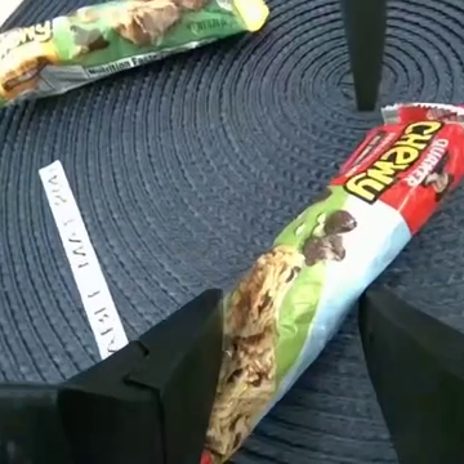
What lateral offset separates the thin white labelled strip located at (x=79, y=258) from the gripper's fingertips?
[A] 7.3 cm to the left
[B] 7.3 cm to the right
[A]
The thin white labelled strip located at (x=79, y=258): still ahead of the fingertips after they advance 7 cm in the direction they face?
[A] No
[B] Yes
[A]
